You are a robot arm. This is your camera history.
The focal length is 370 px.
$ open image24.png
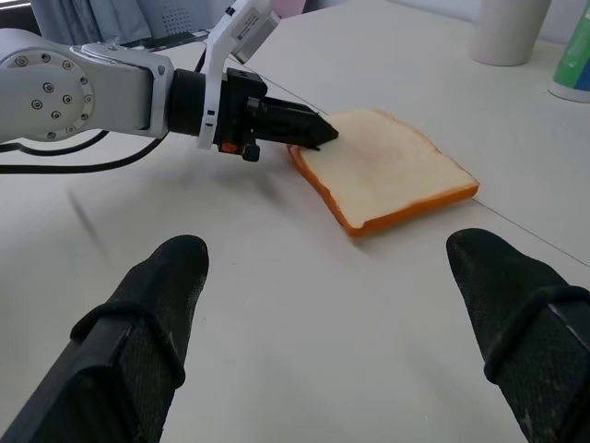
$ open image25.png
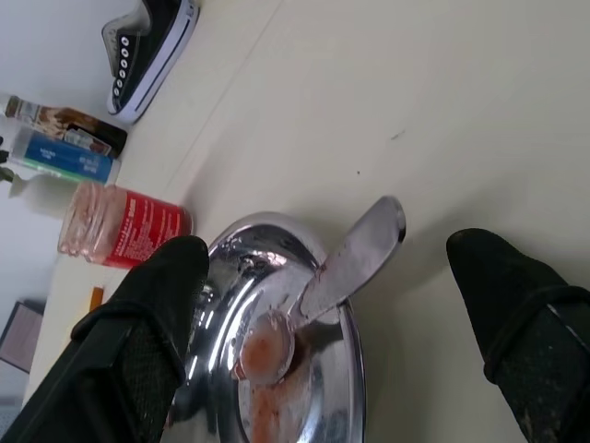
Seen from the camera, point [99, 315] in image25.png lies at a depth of 63 mm.
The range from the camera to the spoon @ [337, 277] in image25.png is 106 mm.
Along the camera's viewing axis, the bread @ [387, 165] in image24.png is 320 mm out.
